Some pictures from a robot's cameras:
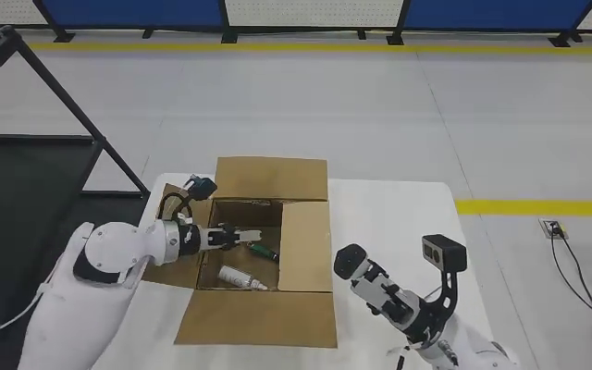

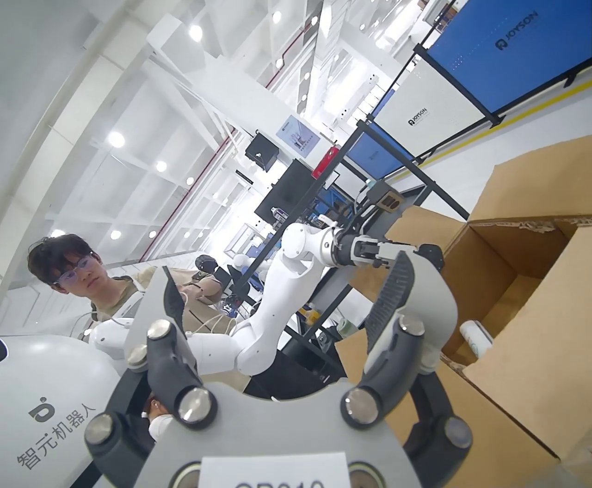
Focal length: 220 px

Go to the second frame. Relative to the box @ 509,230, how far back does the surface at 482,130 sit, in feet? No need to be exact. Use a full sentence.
The surface at 482,130 sits deeper in the scene than the box @ 509,230, by 7 ft.
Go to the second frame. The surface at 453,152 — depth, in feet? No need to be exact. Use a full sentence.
The surface at 453,152 appears at a camera distance of 9 ft.
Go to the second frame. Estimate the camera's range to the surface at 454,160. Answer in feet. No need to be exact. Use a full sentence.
The distance from the camera to the surface at 454,160 is 8 ft.
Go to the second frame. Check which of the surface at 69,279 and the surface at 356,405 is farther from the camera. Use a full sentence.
Between the surface at 69,279 and the surface at 356,405, the one lying at greater depth is the surface at 69,279.
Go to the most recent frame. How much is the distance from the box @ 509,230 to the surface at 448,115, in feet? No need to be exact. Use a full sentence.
The real-world distance between the box @ 509,230 and the surface at 448,115 is approximately 10 ft.
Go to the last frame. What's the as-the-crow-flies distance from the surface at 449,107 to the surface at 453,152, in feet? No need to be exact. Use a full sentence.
Measured in 3D, the distance from the surface at 449,107 to the surface at 453,152 is 2 ft.
